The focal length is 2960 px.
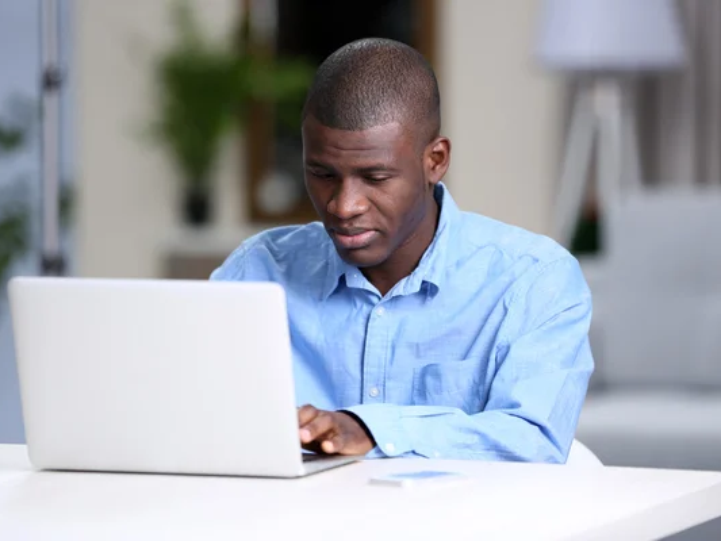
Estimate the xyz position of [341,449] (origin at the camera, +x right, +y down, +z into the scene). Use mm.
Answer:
(-19, 177, 2932)

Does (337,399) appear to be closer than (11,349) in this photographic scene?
Yes

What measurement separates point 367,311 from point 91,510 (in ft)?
3.66

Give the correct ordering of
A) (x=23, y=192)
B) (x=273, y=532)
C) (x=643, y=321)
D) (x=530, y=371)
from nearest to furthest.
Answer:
1. (x=273, y=532)
2. (x=530, y=371)
3. (x=643, y=321)
4. (x=23, y=192)

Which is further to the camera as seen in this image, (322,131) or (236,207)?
(236,207)

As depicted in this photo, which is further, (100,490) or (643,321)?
(643,321)

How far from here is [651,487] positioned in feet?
8.55

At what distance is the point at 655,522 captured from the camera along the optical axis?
246 cm

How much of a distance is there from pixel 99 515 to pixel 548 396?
3.00 ft

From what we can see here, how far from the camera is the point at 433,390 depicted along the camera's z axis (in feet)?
11.4

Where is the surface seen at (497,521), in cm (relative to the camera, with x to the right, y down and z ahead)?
(11, 20, 231)

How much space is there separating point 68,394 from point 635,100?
8.13 metres

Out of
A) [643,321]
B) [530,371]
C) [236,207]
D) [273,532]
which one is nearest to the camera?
[273,532]

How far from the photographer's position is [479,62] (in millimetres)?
11548

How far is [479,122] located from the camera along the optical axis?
1151 cm

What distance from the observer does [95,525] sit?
2346 mm

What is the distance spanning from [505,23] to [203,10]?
153 centimetres

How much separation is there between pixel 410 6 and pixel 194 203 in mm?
1221

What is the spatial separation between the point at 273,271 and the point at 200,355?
1.08m

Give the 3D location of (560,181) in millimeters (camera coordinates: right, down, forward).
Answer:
(741, -328, 10969)

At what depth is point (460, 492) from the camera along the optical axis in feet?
8.40

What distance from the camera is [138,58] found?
494 inches

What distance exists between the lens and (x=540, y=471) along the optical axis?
279 centimetres
